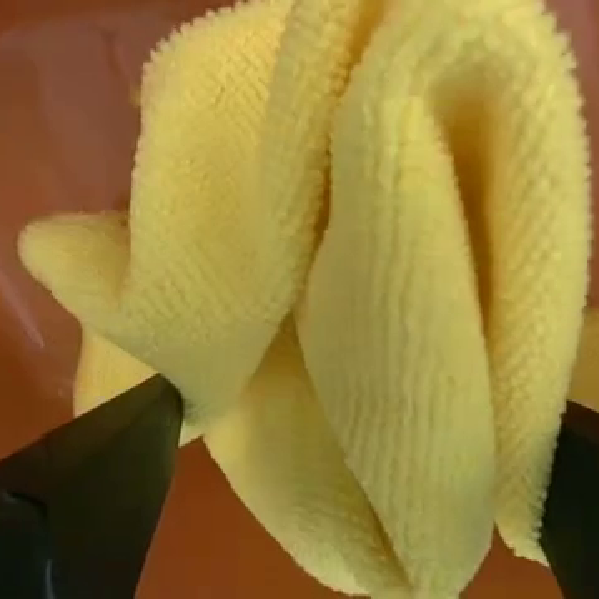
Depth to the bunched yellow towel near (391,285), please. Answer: 7 cm
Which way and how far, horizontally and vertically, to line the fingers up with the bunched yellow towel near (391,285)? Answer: right by 0 cm, then up by 3 cm
